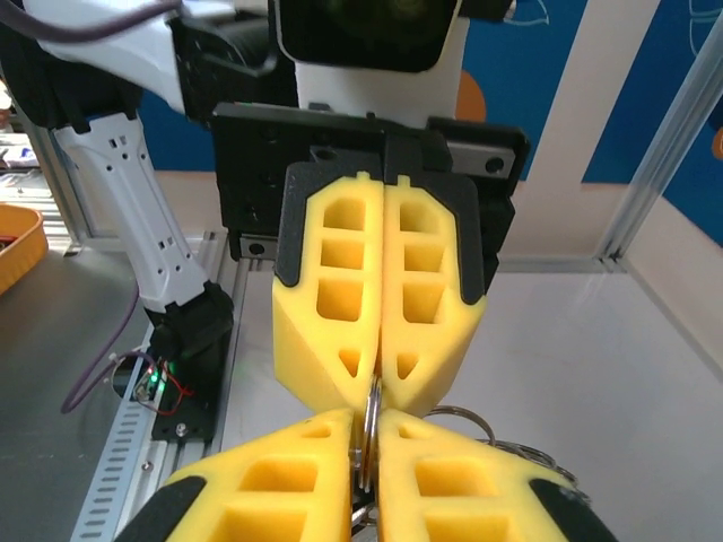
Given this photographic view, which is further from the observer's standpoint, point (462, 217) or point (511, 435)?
point (511, 435)

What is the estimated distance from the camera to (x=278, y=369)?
11.2 centimetres

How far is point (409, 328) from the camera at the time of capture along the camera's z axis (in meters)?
0.099

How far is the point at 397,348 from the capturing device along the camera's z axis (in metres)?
0.096

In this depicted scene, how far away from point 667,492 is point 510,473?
1.977 ft

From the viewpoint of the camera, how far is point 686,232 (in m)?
0.759

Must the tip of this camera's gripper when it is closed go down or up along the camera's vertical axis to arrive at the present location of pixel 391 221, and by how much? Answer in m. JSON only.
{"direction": "up", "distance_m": 0.046}

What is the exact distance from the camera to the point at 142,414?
0.533m

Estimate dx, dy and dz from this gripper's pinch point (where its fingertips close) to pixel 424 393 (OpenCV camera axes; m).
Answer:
(0.013, -0.007, 0.002)

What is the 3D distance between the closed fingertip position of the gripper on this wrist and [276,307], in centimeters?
3.3

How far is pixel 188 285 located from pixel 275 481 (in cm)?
43.5

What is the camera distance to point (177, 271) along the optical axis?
462mm

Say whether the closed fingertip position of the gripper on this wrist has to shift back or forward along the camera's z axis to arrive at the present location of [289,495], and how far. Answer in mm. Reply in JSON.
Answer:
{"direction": "back", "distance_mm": 34}

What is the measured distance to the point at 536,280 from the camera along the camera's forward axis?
2.610 ft

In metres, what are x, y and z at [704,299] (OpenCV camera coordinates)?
(0.569, 0.047, 0.724)

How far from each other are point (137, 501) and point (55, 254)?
1.557 feet

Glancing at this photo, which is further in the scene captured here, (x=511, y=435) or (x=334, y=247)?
(x=511, y=435)

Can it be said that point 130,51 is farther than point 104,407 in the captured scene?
No

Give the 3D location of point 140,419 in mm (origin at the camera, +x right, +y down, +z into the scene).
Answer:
(-262, 178, 527)

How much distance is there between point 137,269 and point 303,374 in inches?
16.22

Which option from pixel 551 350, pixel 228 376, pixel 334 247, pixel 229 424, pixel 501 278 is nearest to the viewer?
pixel 334 247

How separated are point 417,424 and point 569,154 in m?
0.820

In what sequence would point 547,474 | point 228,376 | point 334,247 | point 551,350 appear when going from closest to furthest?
point 547,474 → point 334,247 → point 228,376 → point 551,350

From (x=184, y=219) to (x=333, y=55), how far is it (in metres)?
0.749

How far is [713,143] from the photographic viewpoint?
0.708 meters

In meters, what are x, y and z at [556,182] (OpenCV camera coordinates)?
(0.364, -0.164, 0.815)

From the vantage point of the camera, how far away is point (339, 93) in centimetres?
14.4
